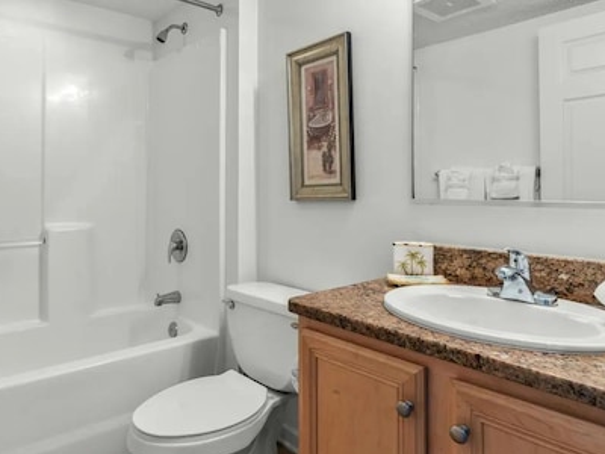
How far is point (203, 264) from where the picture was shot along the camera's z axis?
7.21ft

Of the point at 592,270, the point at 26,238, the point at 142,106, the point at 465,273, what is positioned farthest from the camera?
the point at 142,106

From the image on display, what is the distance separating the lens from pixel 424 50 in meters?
1.49

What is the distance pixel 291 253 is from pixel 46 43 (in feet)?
5.89

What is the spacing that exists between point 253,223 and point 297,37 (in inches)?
34.8

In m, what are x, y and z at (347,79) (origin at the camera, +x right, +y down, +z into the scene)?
(0.17, -0.57, 1.68)

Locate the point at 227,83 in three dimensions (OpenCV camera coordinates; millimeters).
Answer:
(-371, -704, 2075)

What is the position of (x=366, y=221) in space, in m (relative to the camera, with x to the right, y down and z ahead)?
(0.24, -0.03, 1.71)

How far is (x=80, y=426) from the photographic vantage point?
1.69 m

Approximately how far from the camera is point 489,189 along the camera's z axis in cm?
140

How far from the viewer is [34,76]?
2.21 m

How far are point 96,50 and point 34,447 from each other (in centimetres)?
205

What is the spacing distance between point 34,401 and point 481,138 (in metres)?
1.78

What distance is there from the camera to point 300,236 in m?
1.95

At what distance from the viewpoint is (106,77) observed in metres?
2.48

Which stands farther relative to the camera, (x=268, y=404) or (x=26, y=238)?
(x=26, y=238)

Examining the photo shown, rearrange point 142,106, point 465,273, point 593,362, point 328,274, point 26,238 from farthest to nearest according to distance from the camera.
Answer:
point 142,106 > point 26,238 > point 328,274 > point 465,273 > point 593,362

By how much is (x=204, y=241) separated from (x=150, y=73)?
1.25 meters

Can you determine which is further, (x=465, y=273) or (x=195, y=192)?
(x=195, y=192)

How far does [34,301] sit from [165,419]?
134cm

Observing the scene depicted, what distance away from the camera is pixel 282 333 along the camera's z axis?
5.55ft

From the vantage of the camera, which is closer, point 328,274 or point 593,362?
point 593,362

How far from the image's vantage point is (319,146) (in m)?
1.81
